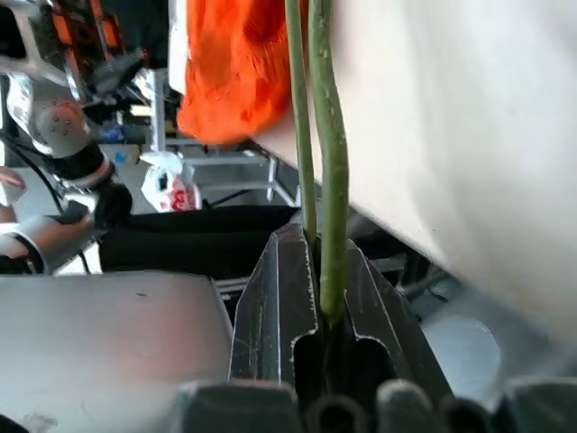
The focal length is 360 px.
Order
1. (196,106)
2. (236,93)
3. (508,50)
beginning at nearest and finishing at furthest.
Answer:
(508,50), (236,93), (196,106)

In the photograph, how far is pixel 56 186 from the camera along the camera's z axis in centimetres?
42.5

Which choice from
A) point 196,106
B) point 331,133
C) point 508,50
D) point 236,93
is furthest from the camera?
point 196,106

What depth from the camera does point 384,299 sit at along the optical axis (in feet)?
0.21

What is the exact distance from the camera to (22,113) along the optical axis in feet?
1.14

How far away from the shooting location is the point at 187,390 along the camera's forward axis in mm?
49

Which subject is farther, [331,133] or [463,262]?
[463,262]

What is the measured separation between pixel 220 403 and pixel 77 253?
434mm

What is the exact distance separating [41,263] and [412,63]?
0.40 meters

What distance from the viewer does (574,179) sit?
9.0 centimetres

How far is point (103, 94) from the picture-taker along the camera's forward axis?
10.71 inches

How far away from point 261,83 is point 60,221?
0.30 m

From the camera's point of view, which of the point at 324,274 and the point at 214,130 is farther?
the point at 214,130

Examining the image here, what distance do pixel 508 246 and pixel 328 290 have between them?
74 mm

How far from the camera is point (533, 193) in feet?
0.32

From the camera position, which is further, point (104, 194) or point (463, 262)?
point (104, 194)

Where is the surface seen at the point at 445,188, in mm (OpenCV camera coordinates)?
(58, -10, 126)

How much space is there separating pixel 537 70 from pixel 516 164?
2.5cm

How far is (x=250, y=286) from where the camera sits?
0.228 ft

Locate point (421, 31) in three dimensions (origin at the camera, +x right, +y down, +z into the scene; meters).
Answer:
(0.051, -0.069, 0.131)

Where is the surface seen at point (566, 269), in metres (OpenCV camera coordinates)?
(0.074, 0.014, 0.093)

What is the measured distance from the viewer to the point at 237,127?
0.27 m

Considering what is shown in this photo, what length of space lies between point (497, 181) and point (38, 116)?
0.41 m
